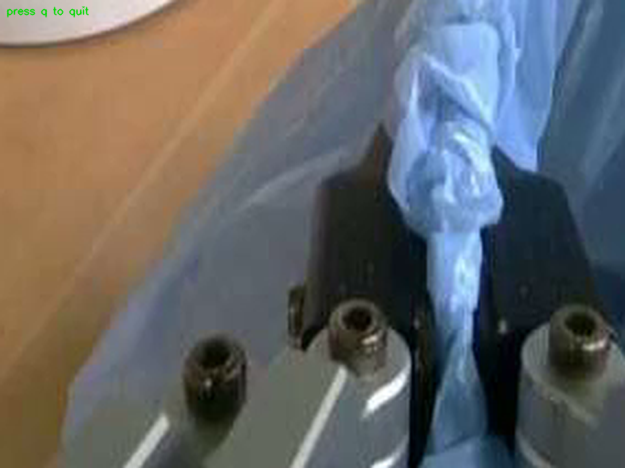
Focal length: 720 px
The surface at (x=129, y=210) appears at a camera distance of 0.458 m.
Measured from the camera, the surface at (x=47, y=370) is 0.412 m away.
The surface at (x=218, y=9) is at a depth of 0.525 m.
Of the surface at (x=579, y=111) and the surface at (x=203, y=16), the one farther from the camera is the surface at (x=203, y=16).
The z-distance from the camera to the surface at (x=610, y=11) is 0.175 m.
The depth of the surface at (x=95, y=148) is 0.469 m.
